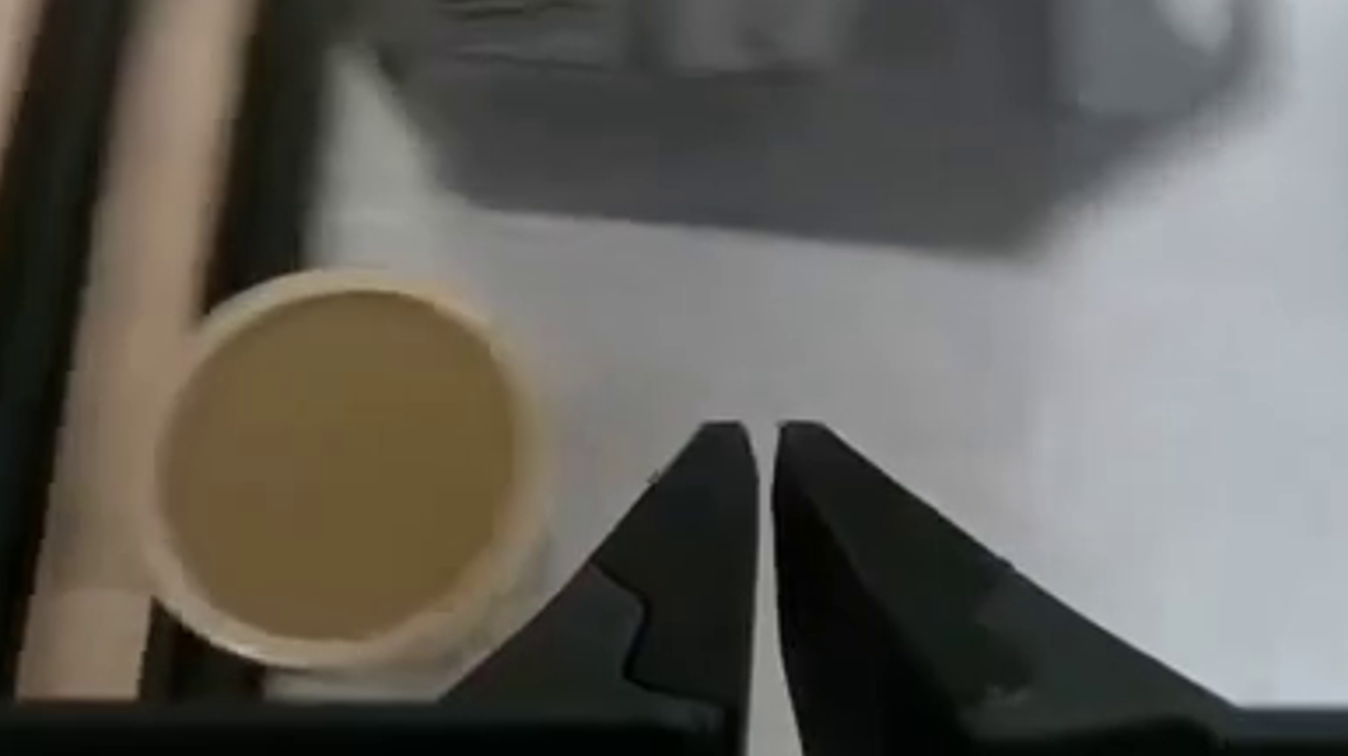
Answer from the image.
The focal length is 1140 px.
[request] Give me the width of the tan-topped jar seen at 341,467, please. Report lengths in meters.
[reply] 0.06 meters
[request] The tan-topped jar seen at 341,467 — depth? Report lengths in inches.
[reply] 7 inches
